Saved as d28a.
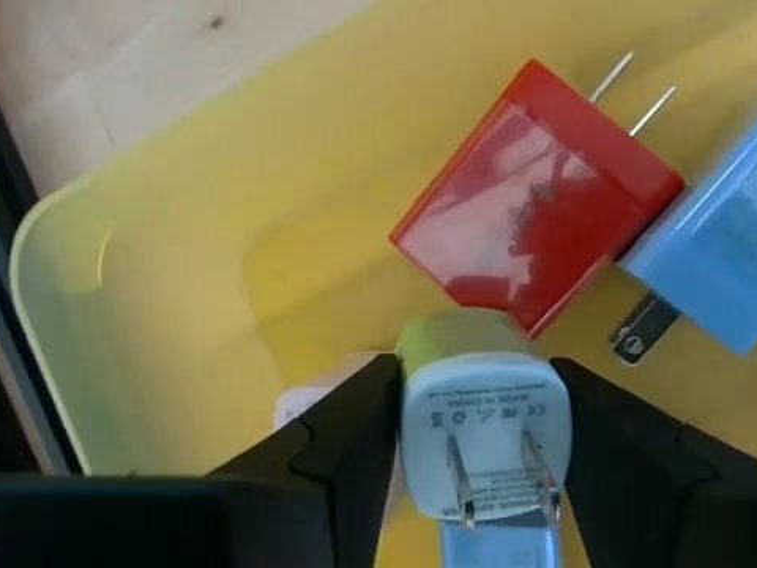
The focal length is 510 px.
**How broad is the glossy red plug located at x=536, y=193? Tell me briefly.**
Just about 5.4 centimeters.

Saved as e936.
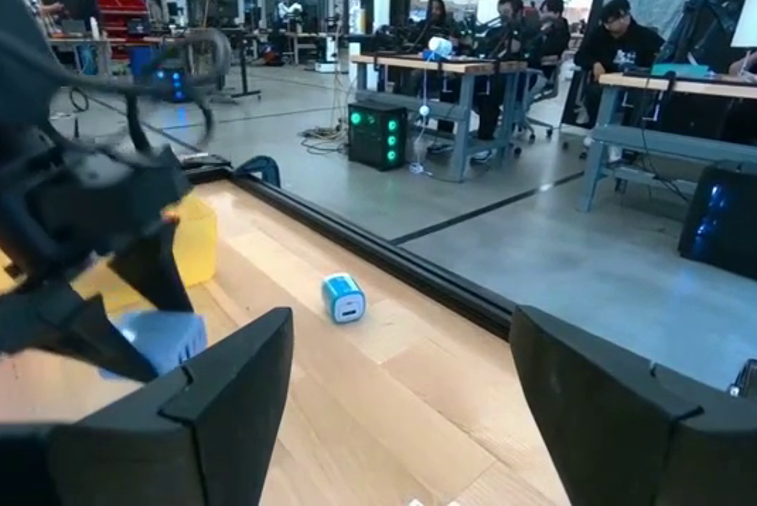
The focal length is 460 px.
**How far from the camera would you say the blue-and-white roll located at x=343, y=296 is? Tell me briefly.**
About 38.1 centimeters.

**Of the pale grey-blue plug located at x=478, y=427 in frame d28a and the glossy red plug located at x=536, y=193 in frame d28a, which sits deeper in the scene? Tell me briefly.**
The glossy red plug is deeper.

